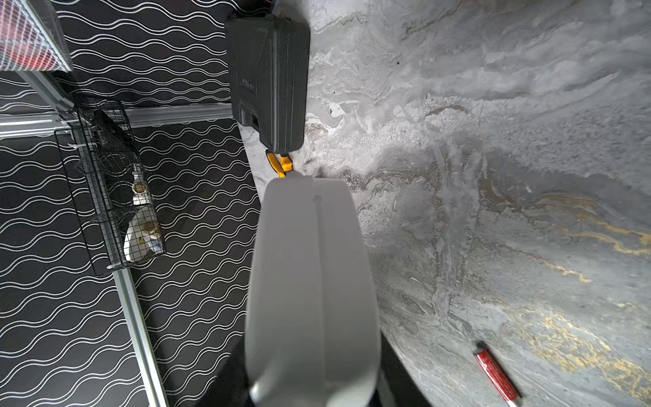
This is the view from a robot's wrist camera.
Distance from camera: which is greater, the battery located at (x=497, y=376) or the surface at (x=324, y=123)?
surface at (x=324, y=123)

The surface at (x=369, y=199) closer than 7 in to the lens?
No.

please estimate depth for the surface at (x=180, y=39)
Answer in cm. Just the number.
47.9

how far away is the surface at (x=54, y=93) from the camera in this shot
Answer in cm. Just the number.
46.1

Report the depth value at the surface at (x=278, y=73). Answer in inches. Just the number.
13.5

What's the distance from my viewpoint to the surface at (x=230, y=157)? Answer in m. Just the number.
0.790

